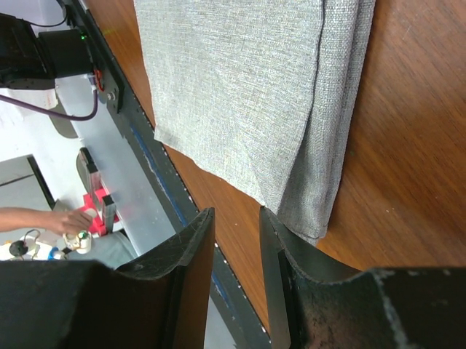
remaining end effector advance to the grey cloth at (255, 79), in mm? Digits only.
75
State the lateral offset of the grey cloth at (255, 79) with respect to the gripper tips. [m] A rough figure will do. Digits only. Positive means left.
-0.01
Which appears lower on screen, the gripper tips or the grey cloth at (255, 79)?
the gripper tips
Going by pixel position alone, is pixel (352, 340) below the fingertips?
yes
